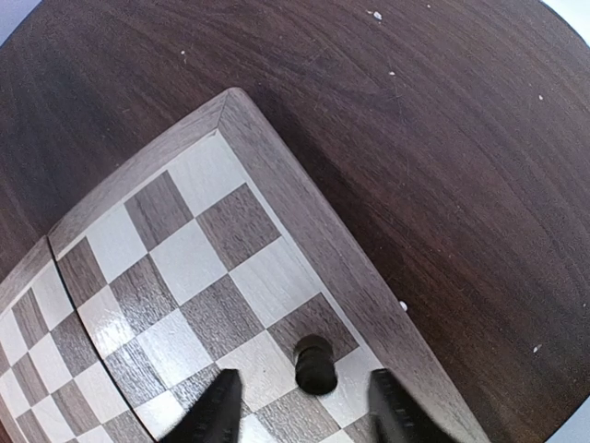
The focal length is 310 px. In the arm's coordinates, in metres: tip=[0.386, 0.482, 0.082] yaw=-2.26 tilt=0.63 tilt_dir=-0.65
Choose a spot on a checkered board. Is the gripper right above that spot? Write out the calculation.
Checkered board: pixel (191, 283)
Where the gripper would land: (304, 386)
Gap right in the picture ≈ -0.053 m
Gap up in the picture ≈ 0.034 m
Picture right, in the arm's axes = (cos(yaw), sin(yaw)) = (cos(-2.26), sin(-2.26)) = (-0.636, -0.772)
Picture up, in the arm's axes = (-sin(yaw), cos(yaw)) = (0.772, -0.636)
Move = gap right · picture right + gap up · picture up = -0.053 · (-0.636, -0.772) + 0.034 · (0.772, -0.636) = (0.060, 0.019) m
Goal = tip + move = (0.386, 0.482) + (0.060, 0.019) = (0.446, 0.501) m
Distance to move = √(0.060² + 0.019²) = 0.063 m
Lined up (within 0.02 m)? 0.063 ≥ 0.02, so no
